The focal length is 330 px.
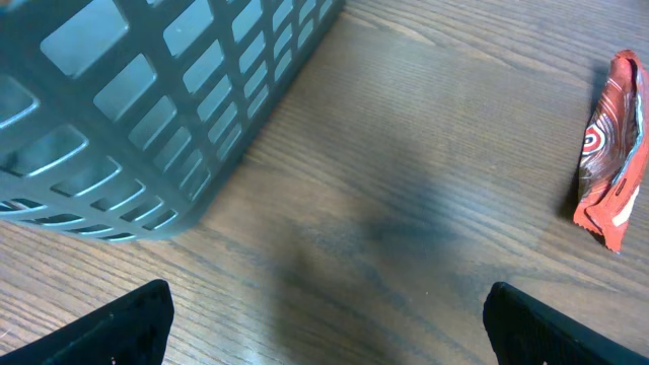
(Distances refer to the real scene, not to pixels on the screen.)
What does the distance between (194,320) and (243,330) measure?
0.032 meters

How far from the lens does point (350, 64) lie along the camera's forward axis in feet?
0.976

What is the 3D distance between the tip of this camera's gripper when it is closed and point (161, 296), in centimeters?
4.8

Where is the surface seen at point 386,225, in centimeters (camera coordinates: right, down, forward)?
(4.3, 3.0, 23.7)

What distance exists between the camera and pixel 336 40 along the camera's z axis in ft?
1.016

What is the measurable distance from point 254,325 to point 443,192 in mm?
164

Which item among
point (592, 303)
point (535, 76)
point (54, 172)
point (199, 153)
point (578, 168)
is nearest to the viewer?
point (54, 172)

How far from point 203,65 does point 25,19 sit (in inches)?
3.20

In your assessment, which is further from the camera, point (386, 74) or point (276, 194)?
point (386, 74)

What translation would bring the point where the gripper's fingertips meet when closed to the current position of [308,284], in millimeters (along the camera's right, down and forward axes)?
(-11, 33, 124)

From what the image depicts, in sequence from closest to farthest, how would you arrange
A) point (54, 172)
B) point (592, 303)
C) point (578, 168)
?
point (54, 172) < point (592, 303) < point (578, 168)

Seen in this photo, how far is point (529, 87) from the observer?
0.293m

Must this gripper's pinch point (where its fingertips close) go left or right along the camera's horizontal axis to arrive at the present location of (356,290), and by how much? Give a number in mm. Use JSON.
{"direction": "right", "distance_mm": 21}

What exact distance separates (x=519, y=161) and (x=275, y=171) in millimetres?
194

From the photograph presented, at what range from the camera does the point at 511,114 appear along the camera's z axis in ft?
0.920

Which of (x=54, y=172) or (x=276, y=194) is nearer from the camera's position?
(x=54, y=172)

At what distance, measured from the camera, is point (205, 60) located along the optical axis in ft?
0.508

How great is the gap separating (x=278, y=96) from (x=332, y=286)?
5.90 inches

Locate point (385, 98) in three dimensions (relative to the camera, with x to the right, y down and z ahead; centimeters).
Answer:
(5.1, -7.3, 28.3)

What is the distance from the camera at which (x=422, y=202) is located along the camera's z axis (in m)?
0.245

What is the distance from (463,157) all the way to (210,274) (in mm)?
208

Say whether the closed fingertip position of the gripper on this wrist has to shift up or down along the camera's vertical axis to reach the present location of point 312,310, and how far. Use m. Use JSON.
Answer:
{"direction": "down", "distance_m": 0.048}

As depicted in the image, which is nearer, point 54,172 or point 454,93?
point 54,172

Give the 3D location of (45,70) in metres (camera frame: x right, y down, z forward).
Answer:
(-0.073, -0.029, 0.084)

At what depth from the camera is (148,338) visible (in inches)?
3.49

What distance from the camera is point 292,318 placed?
0.688 ft

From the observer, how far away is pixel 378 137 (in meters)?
0.267
